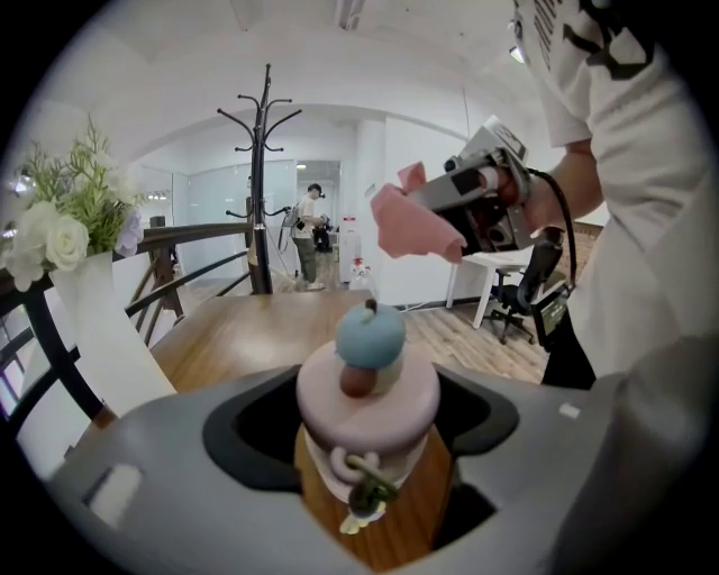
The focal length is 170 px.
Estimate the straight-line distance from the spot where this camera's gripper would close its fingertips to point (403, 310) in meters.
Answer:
2.03

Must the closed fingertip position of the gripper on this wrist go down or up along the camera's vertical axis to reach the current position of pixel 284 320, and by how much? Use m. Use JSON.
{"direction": "down", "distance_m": 0.042}

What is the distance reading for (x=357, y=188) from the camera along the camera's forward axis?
2.85 meters

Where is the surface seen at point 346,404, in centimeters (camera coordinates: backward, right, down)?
(-7.7, -0.8, 6.3)

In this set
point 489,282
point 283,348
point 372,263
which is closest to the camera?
point 283,348

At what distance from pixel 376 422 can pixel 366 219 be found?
2466 millimetres

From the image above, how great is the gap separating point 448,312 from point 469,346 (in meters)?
0.66

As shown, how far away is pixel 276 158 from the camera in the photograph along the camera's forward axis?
2666 mm

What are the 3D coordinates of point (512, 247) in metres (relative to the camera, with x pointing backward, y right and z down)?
(-0.143, 0.160, -0.040)

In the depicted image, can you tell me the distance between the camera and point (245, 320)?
40.6 centimetres

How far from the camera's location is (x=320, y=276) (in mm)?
3460

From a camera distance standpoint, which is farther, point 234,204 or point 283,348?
point 234,204

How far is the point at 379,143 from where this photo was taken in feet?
5.19

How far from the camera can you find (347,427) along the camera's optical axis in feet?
0.23

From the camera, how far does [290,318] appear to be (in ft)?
1.42

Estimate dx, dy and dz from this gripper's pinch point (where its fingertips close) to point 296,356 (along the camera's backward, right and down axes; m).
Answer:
(-0.195, -0.137, 0.087)

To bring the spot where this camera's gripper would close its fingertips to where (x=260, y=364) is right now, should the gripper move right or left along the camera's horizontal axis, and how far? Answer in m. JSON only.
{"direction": "left", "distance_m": 0.200}

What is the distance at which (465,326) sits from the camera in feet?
5.70

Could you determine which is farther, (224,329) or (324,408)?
(224,329)

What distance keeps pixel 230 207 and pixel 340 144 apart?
259.5cm

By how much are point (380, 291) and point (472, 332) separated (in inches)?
44.40

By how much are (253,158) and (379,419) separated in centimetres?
94.3

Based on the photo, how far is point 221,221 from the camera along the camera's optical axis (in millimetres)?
2864

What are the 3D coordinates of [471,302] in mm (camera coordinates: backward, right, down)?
(-2268, 1628, 266)

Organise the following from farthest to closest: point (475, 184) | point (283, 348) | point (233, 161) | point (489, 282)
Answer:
point (233, 161)
point (489, 282)
point (283, 348)
point (475, 184)

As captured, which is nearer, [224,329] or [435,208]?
[435,208]

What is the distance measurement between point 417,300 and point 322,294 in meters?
1.70
